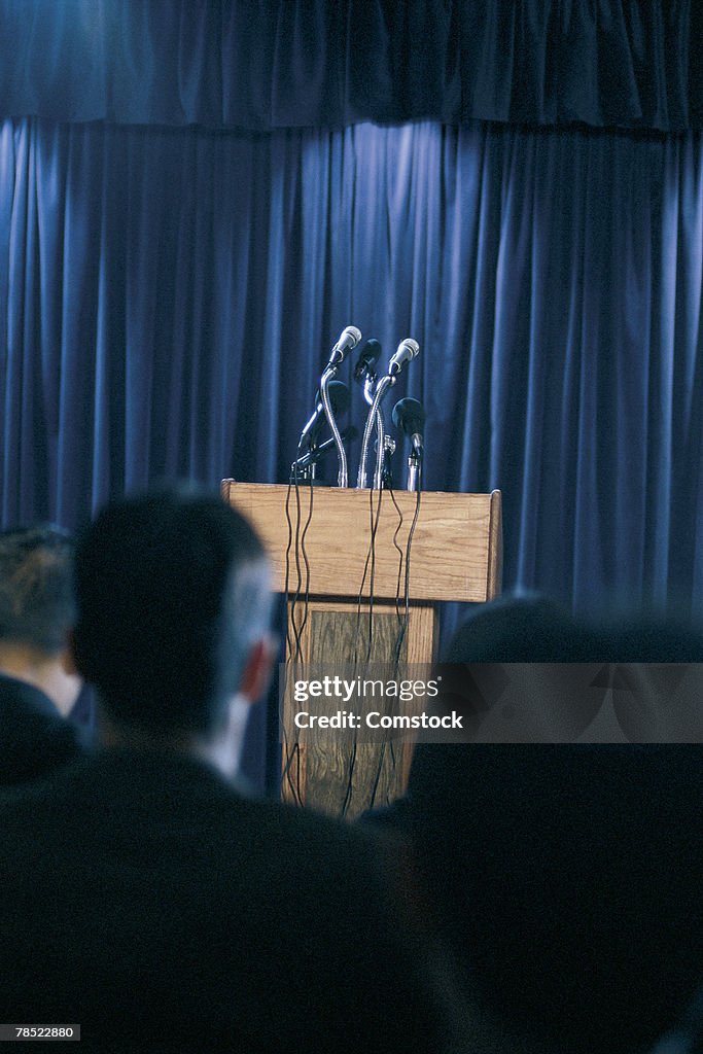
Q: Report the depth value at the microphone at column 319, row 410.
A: About 342 cm from the camera.
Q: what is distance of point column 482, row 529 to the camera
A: 341 cm from the camera.
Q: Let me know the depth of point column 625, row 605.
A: About 213 cm.
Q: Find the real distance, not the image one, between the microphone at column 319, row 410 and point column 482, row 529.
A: ~50 cm
